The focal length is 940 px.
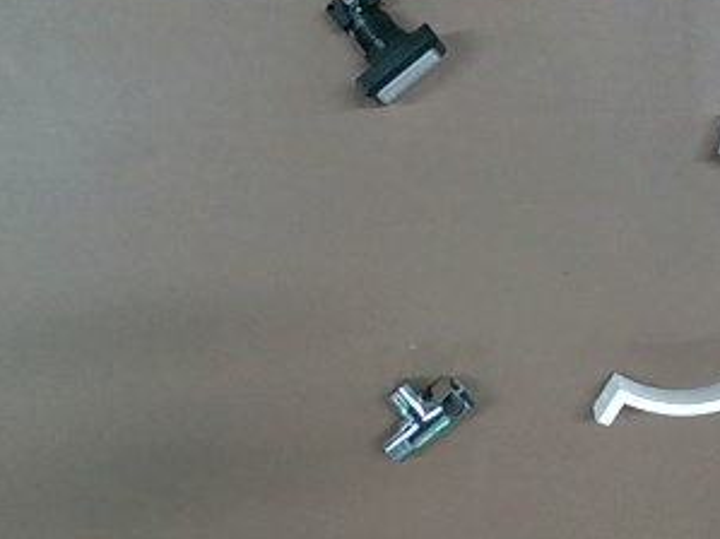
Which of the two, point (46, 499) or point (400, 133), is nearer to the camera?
point (400, 133)

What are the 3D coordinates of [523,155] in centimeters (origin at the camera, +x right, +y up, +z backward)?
(9.4, 6.5, -52.9)

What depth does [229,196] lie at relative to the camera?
1.830 ft

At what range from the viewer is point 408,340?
555 mm

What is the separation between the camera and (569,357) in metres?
0.542

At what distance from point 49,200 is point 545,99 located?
0.974 feet

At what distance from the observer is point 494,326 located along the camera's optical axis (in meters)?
0.546

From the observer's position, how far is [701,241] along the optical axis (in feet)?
1.707

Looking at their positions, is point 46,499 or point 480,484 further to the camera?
point 46,499

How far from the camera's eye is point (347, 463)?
1.874 ft

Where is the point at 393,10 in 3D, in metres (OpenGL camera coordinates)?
(0.020, 0.145, -0.528)

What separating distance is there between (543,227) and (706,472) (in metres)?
0.179

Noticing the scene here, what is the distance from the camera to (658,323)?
1.742 feet

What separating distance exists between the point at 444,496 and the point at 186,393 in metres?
0.168

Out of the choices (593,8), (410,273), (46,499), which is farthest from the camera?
(46,499)

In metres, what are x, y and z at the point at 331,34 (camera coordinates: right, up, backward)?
(-0.015, 0.133, -0.535)

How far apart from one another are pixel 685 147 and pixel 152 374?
342mm

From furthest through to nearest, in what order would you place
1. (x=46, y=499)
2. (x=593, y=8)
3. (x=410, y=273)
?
(x=46, y=499) → (x=410, y=273) → (x=593, y=8)

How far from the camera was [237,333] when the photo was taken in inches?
22.42

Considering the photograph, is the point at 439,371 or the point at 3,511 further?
the point at 3,511

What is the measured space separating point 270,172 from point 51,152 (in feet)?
0.426

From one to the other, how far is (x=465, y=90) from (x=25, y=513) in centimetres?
37.8

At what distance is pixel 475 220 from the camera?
21.19 inches
